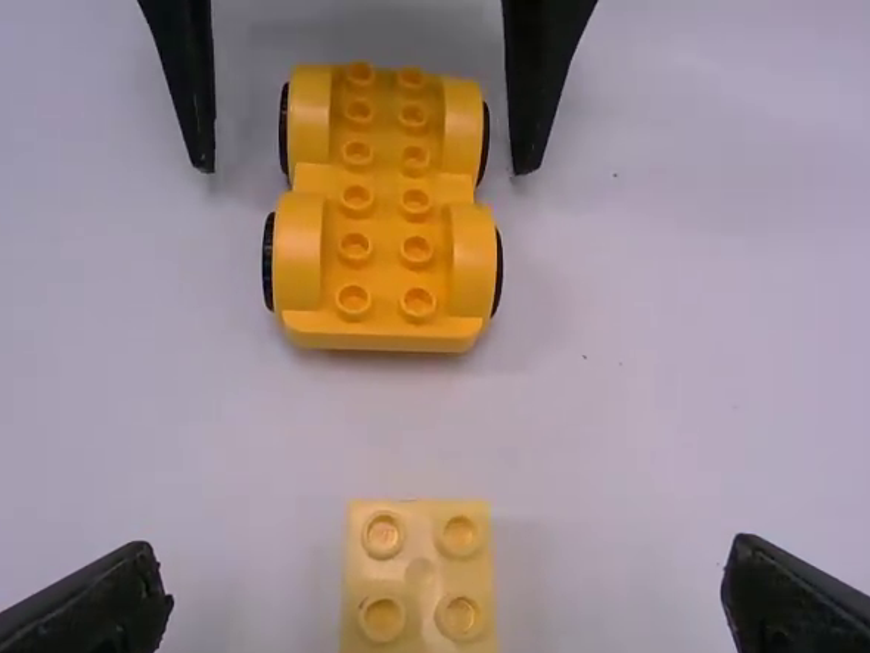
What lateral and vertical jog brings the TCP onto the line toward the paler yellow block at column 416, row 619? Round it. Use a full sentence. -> Aiming the tool tip at the paler yellow block at column 416, row 619 without moving forward requires 0 in to the left and 1 in down.
